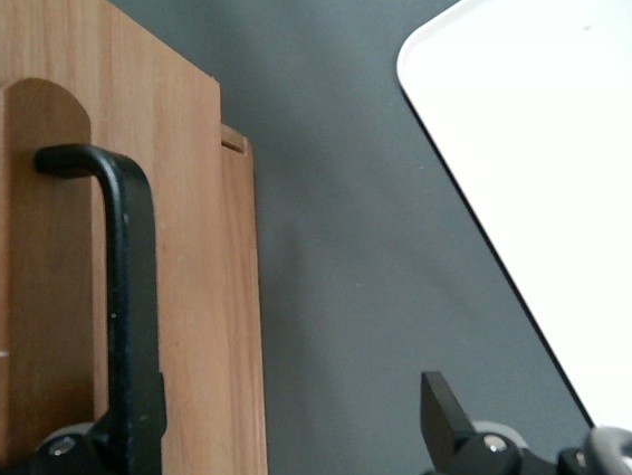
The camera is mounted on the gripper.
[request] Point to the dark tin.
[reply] I can't spot any dark tin.
